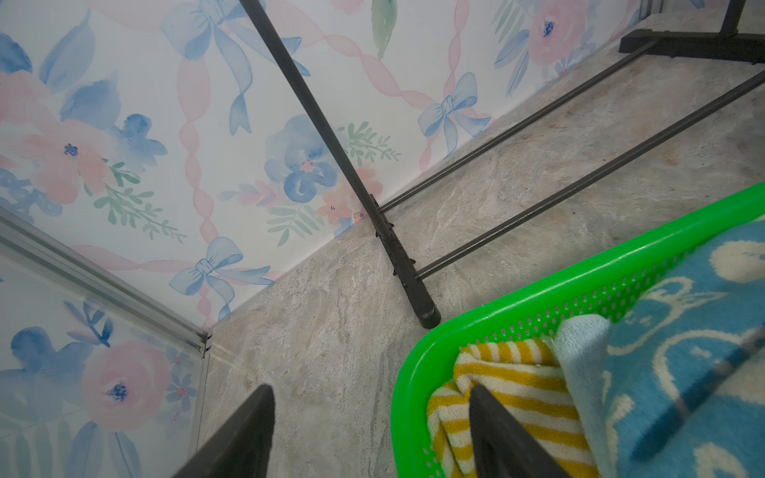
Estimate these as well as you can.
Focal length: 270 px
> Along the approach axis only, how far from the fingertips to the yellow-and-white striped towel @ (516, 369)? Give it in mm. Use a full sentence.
The forward offset of the yellow-and-white striped towel from the gripper's fingertips along the gripper's axis is 73 millimetres.
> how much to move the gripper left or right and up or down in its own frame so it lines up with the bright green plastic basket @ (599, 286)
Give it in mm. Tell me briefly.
Move 166 millimetres right and 29 millimetres down.
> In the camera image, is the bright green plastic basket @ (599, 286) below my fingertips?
No.
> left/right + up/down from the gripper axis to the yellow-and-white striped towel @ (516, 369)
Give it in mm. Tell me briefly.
You'd move 102 millimetres right and 77 millimetres down.
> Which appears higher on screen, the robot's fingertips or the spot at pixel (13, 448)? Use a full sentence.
The robot's fingertips are higher in the picture.
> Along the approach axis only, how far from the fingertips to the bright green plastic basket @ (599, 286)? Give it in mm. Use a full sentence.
The forward offset of the bright green plastic basket from the gripper's fingertips along the gripper's axis is 103 millimetres.
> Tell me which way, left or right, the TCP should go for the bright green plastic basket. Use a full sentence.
The bright green plastic basket is positioned to the gripper's right.
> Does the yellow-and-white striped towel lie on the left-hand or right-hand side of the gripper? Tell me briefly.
The yellow-and-white striped towel lies to the gripper's right.
